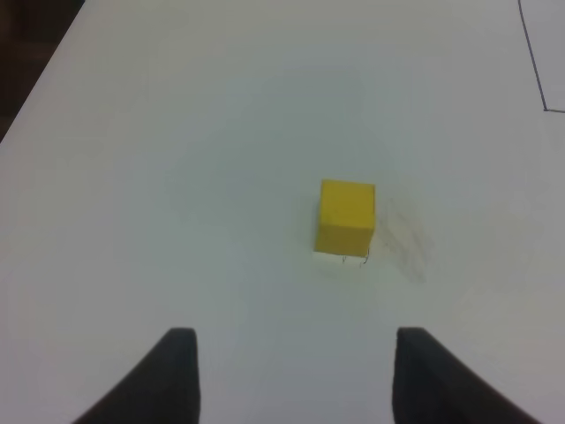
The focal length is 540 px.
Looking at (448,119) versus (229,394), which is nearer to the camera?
(229,394)

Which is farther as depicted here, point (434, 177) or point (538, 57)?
point (538, 57)

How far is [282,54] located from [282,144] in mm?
118

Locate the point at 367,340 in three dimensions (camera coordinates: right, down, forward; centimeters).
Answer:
(5.9, 9.1, 37.2)

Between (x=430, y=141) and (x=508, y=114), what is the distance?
8.3 cm

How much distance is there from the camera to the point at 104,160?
1.509ft

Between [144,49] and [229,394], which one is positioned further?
[144,49]

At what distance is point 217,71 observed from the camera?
52.2 cm

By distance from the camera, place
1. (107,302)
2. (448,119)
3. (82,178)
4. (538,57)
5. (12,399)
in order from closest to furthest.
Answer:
1. (12,399)
2. (107,302)
3. (82,178)
4. (448,119)
5. (538,57)

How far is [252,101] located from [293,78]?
50 mm

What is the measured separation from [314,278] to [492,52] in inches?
12.28

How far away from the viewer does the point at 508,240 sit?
418mm

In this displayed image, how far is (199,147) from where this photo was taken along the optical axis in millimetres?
469

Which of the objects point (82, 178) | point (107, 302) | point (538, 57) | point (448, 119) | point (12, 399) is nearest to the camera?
point (12, 399)

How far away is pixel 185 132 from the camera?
0.479 metres

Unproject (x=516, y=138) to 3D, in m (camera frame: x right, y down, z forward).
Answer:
(0.207, -0.062, 0.477)

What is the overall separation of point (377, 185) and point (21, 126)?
0.317 metres

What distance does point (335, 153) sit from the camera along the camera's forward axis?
466 millimetres

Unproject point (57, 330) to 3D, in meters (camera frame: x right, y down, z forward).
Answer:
(-0.155, 0.084, 0.375)

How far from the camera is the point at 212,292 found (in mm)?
391

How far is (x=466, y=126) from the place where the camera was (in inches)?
19.06

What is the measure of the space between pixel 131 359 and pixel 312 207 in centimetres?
17.7

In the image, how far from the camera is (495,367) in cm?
36.2
